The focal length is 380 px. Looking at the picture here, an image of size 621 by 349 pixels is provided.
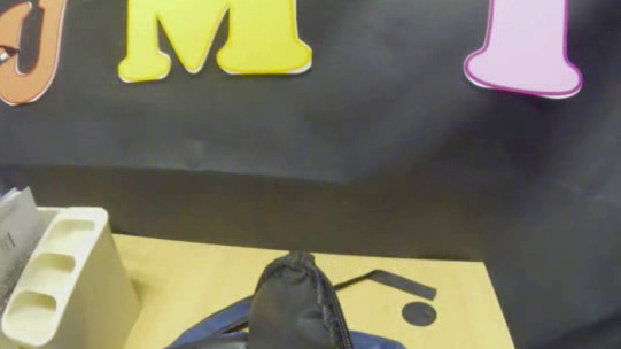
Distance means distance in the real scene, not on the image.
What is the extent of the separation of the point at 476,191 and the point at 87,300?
0.610 metres

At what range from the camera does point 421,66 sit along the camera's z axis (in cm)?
50.0

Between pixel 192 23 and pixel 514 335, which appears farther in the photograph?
pixel 514 335

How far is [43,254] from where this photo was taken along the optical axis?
1.410 feet

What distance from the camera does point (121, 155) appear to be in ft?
2.252

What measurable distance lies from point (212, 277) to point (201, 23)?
501 mm

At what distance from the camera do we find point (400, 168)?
579mm

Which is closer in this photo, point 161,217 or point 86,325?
point 86,325

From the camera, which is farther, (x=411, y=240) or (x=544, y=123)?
(x=411, y=240)

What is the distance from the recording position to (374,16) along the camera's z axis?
49.0 cm

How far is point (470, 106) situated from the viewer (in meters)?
0.503

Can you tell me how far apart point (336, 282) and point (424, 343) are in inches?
7.94

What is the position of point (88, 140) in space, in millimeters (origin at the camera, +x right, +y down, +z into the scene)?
(-456, -107, 688)

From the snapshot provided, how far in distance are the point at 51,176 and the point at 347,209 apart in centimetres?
69.5

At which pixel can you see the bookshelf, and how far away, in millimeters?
(72, 302), 382 millimeters

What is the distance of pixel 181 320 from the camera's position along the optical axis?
54.9cm

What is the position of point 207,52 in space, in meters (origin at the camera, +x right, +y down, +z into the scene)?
(-0.168, -0.233, 0.576)

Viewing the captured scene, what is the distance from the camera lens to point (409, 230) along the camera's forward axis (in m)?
0.646
